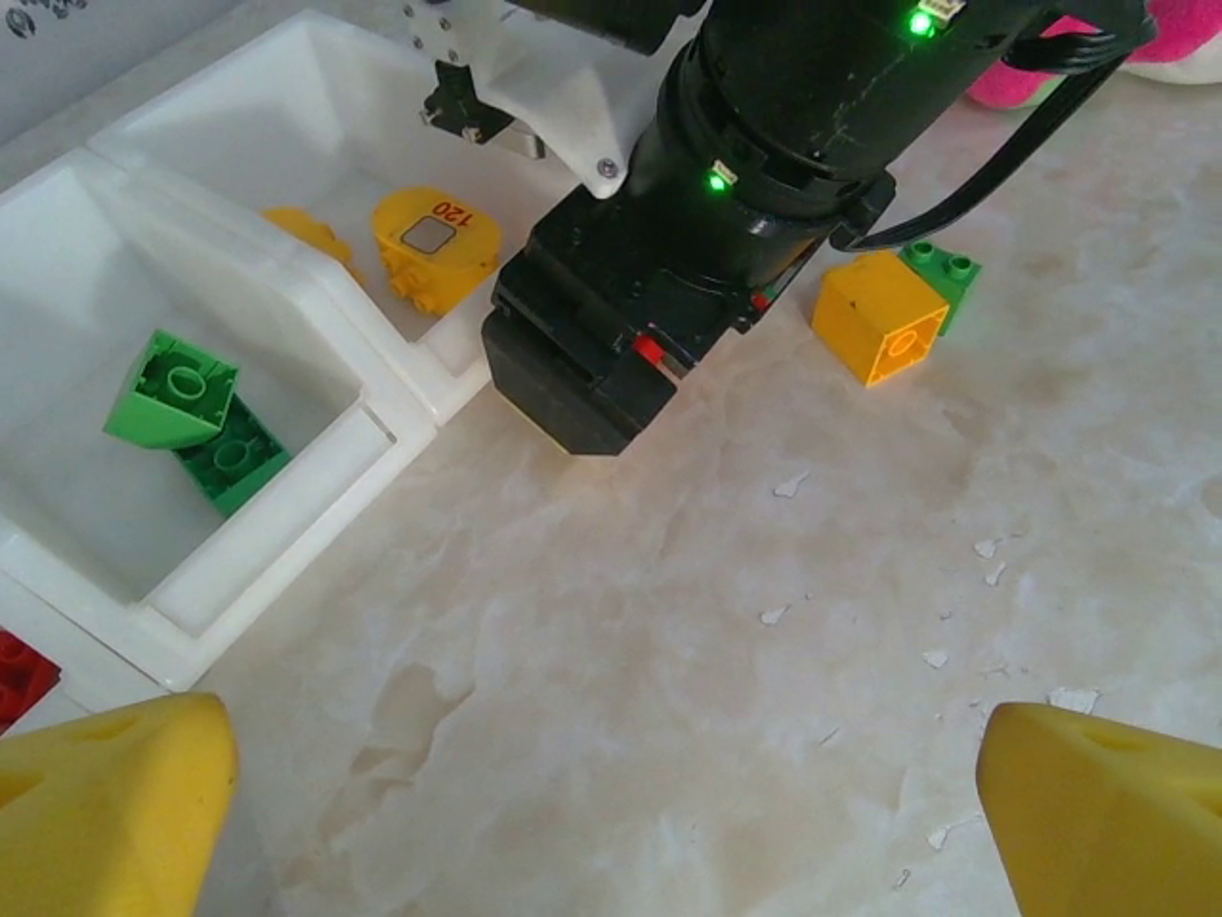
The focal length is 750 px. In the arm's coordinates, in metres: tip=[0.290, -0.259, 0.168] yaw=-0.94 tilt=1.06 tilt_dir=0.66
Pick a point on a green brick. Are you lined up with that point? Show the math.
Green brick: pixel (235, 463)
Spot straight below the gripper: (624, 876)
Error right in the picture ≈ -0.147 m
Error up in the picture ≈ 0.137 m
Picture right, in the arm's axes = (cos(yaw), sin(yaw)) = (cos(-0.94), sin(-0.94)) = (0.590, -0.808)
Picture up, in the arm's axes = (-sin(yaw), cos(yaw)) = (0.808, 0.590)
Move = error right × picture right + error up × picture up = -0.147 × (0.590, -0.808) + 0.137 × (0.808, 0.590) = (0.024, 0.200) m
Goal = tip + move = (0.290, -0.259) + (0.024, 0.200) = (0.314, -0.059) m
Length of the move = √(0.024² + 0.200²) = 0.201 m
Lined up (within 0.02 m)? 0.201 ≥ 0.02, so no
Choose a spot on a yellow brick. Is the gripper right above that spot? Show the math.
Yellow brick: pixel (881, 316)
Spot straight below the gripper: (624, 876)
Error right in the picture ≈ 0.101 m
Error up in the picture ≈ 0.186 m
Picture right, in the arm's axes = (cos(yaw), sin(yaw)) = (cos(-0.94), sin(-0.94)) = (0.590, -0.808)
Picture up, in the arm's axes = (-sin(yaw), cos(yaw)) = (0.808, 0.590)
Move = error right × picture right + error up × picture up = 0.101 × (0.590, -0.808) + 0.186 × (0.808, 0.590) = (0.210, 0.028) m
Goal = tip + move = (0.290, -0.259) + (0.210, 0.028) = (0.500, -0.231) m
Length of the move = √(0.210² + 0.028²) = 0.212 m
Lined up (within 0.02 m)? 0.212 ≥ 0.02, so no
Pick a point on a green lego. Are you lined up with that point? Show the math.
Green lego: pixel (172, 405)
Spot straight below the gripper: (624, 876)
Error right in the picture ≈ -0.160 m
Error up in the picture ≈ 0.144 m
Picture right, in the arm's axes = (cos(yaw), sin(yaw)) = (cos(-0.94), sin(-0.94)) = (0.590, -0.808)
Picture up, in the arm's axes = (-sin(yaw), cos(yaw)) = (0.808, 0.590)
Move = error right × picture right + error up × picture up = -0.160 × (0.590, -0.808) + 0.144 × (0.808, 0.590) = (0.022, 0.214) m
Goal = tip + move = (0.290, -0.259) + (0.022, 0.214) = (0.312, -0.045) m
Length of the move = √(0.022² + 0.214²) = 0.215 m
Lined up (within 0.02 m)? 0.215 ≥ 0.02, so no
